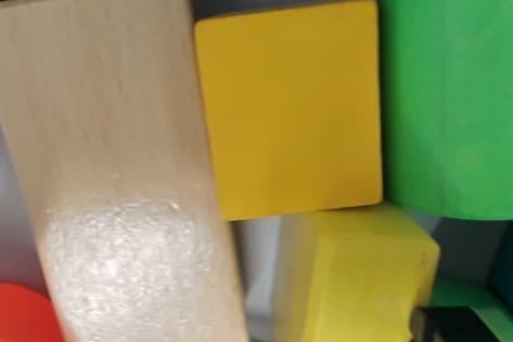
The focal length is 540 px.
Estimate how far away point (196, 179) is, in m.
0.122
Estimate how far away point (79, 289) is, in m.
0.129
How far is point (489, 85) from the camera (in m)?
0.100
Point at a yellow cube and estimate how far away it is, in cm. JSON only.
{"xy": [290, 74], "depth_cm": 10.4}
